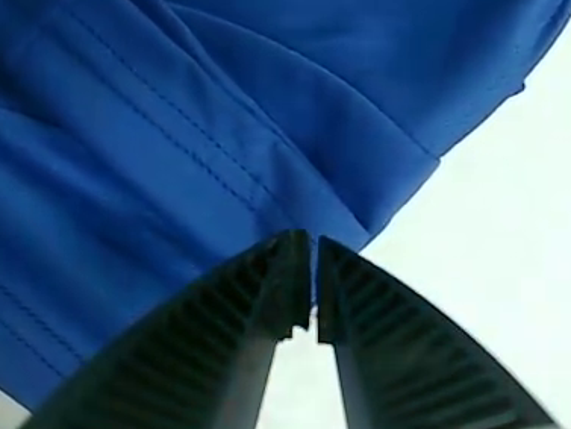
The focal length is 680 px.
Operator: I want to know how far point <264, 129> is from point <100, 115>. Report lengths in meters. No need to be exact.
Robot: 0.04 m
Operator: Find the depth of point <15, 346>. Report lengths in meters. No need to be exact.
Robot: 0.18 m
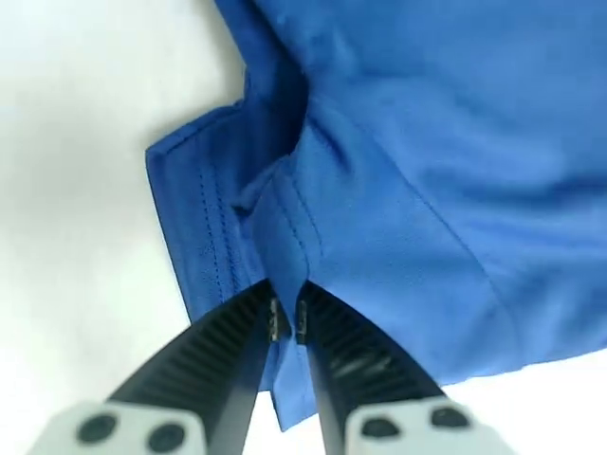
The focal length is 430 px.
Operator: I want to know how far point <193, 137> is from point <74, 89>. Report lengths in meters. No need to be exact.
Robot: 0.04 m
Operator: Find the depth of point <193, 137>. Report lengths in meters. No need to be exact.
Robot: 0.15 m
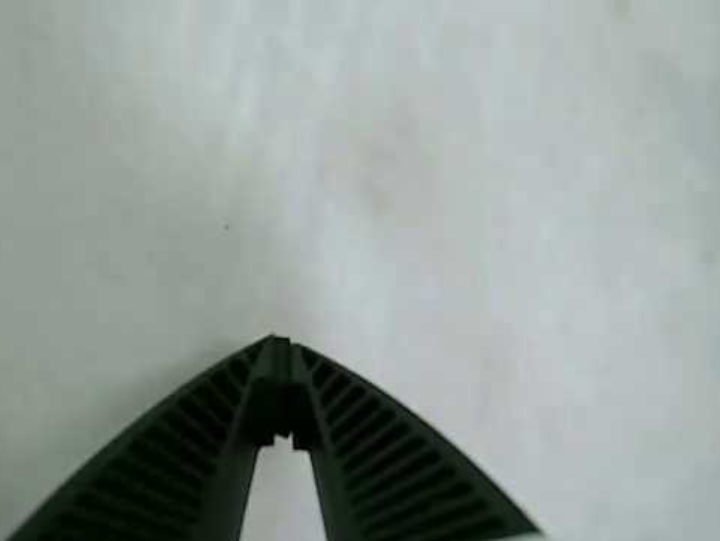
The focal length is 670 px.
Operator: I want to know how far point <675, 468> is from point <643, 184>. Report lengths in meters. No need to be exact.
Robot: 0.05 m
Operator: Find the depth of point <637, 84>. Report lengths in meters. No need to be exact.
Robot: 0.13 m
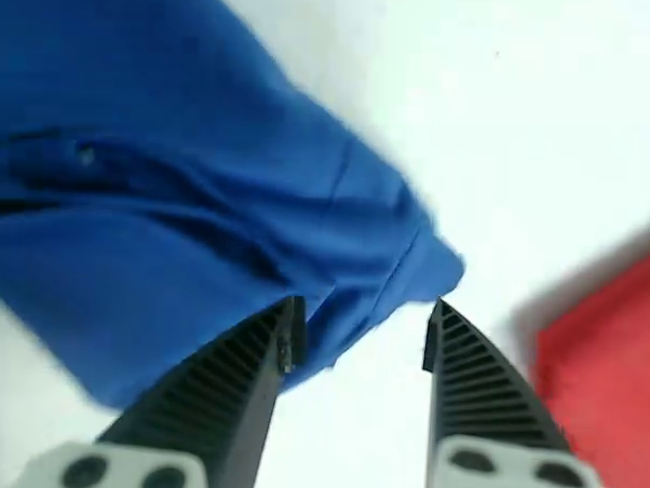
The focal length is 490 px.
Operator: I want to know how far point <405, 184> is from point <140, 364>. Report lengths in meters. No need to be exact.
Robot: 0.12 m
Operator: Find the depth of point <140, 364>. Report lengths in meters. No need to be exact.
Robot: 0.18 m
